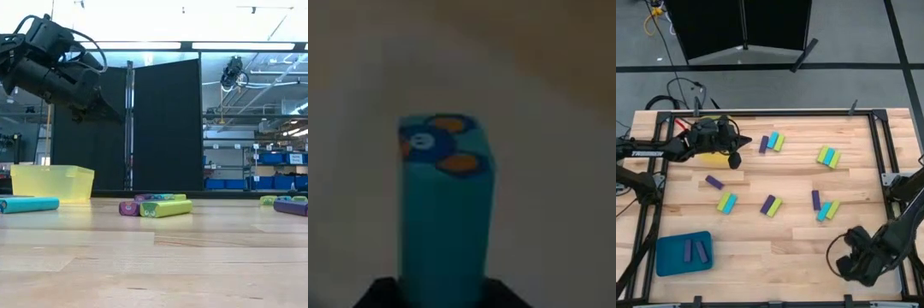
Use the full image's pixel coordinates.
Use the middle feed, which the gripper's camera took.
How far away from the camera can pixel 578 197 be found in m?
0.201

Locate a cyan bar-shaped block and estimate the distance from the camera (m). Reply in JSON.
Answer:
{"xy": [441, 242], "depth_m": 0.081}

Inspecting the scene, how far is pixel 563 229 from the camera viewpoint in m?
0.206

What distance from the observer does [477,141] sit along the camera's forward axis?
8.5 cm

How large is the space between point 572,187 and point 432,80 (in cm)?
6.3

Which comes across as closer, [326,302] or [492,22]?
[492,22]

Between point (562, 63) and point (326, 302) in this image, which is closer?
point (562, 63)

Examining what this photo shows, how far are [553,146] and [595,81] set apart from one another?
0.025 meters

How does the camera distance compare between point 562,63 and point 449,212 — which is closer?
point 449,212

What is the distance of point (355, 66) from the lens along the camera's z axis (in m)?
0.187

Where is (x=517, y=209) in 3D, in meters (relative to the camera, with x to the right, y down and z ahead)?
(0.020, 0.021, 0.204)

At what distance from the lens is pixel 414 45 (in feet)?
0.604

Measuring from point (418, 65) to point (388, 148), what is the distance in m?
0.032

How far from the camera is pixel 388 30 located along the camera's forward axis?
0.183 meters

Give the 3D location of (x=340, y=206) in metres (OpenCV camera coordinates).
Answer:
(-0.048, 0.020, 0.206)

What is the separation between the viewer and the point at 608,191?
20.0cm

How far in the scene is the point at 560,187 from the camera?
200mm
